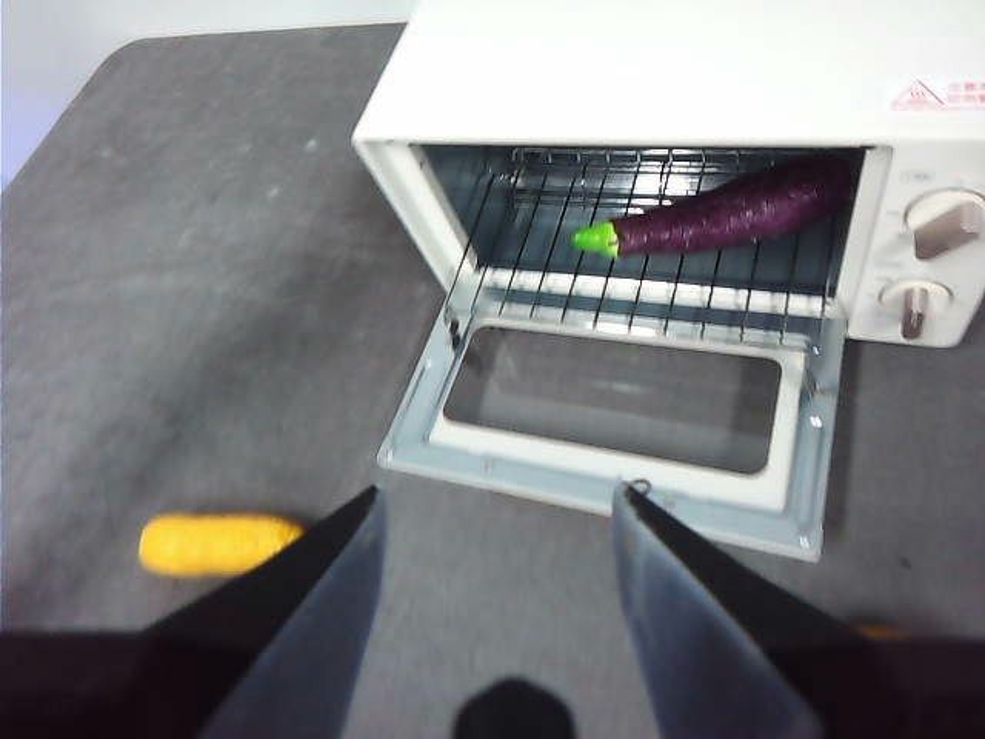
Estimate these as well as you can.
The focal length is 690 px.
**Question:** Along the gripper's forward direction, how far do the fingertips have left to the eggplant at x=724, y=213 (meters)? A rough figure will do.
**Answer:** 0.32 meters

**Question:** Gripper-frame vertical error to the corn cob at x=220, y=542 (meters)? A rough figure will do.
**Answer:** down: 0.22 meters

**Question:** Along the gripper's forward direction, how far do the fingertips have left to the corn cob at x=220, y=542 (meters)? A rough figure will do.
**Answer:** 0.30 meters

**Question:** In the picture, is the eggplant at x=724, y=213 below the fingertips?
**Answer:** no

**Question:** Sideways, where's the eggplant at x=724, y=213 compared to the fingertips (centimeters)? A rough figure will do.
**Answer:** right: 14 centimeters

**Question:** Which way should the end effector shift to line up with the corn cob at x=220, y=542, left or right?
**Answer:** left

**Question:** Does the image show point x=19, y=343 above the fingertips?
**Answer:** yes

